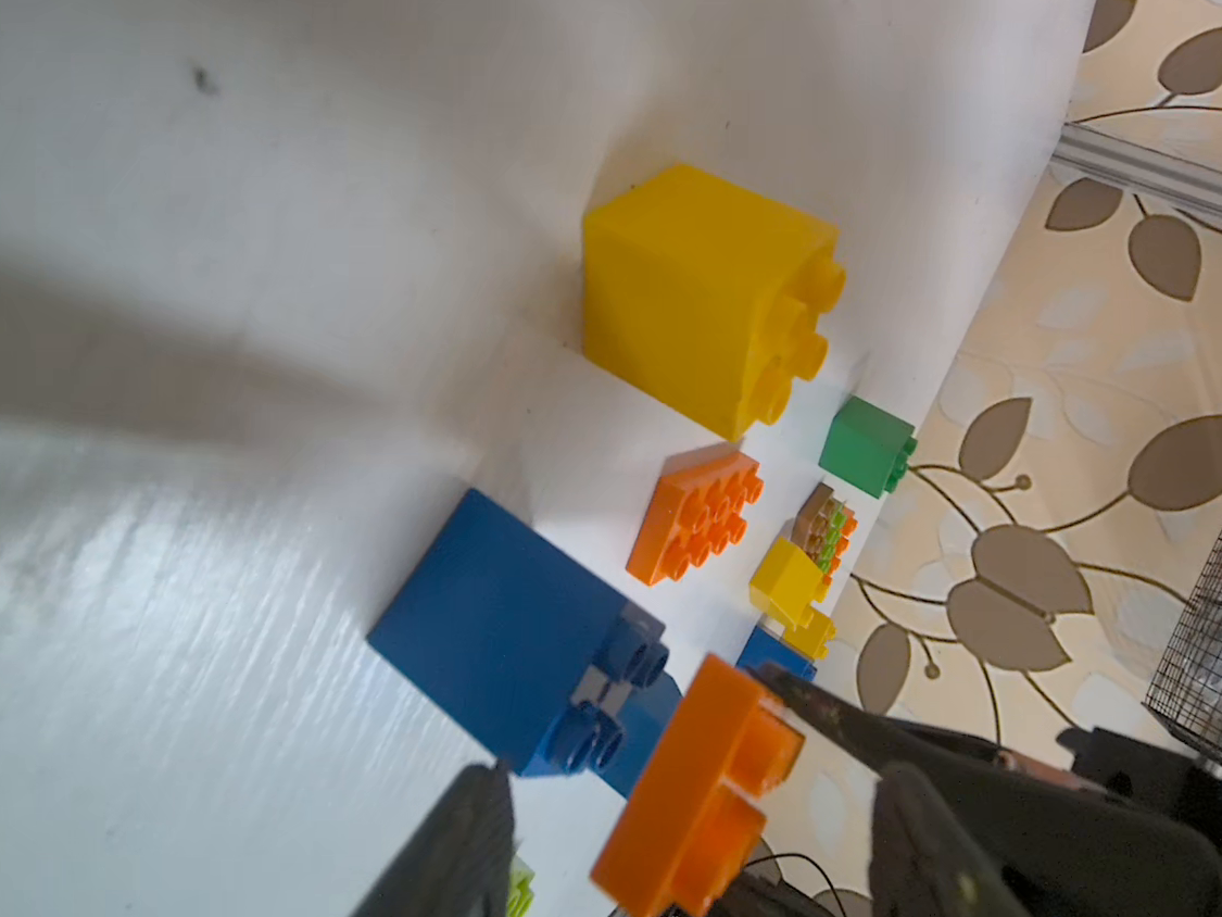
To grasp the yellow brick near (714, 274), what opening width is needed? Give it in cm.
Close to 5.0 centimeters.

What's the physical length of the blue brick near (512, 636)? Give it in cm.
around 4.6 centimeters

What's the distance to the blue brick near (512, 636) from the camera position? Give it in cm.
Around 12.8 centimeters.

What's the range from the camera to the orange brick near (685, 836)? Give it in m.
Its depth is about 0.122 meters.

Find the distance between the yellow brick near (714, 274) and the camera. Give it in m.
Roughly 0.124 meters from the viewpoint.

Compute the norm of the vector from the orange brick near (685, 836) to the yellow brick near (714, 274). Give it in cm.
Somewhere around 8.9 centimeters.

